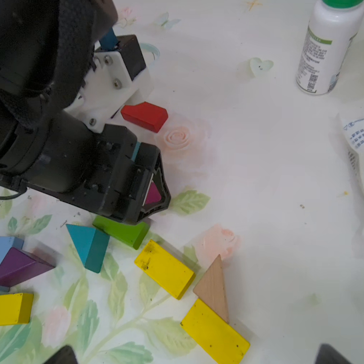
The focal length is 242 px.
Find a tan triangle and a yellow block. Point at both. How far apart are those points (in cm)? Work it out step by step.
Tan triangle: at (213, 287), depth ≈ 21.8 cm
Yellow block: at (214, 335), depth ≈ 21.7 cm
Gap across the image ≈ 4.0 cm
Depth gap = 21.8 − 21.7 = 0.1 cm
Distance = √(gap across the image² + depth gap²) = √(4.0² + 0.1²) = 4.0 cm
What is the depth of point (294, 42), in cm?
34.6
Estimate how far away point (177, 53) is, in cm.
37.9
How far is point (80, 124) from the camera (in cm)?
18.7
